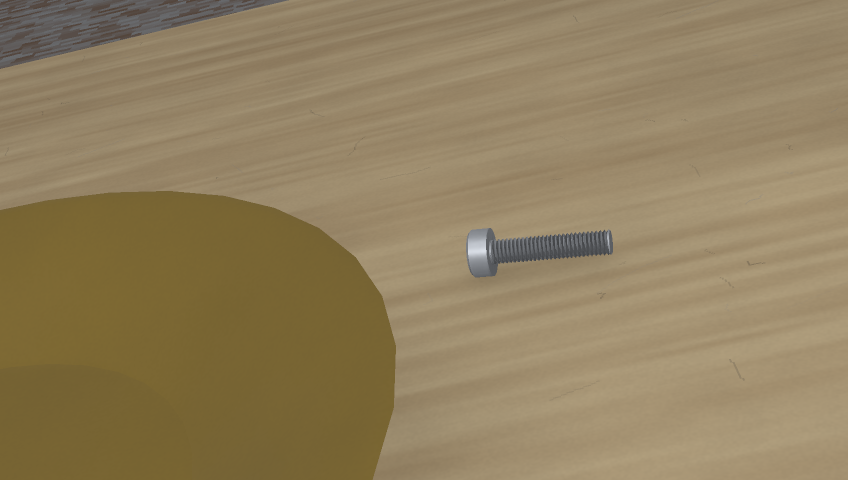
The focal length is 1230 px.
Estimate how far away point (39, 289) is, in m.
0.257
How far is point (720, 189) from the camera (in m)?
0.253
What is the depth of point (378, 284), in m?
0.251
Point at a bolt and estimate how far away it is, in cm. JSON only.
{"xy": [530, 249], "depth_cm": 23.8}
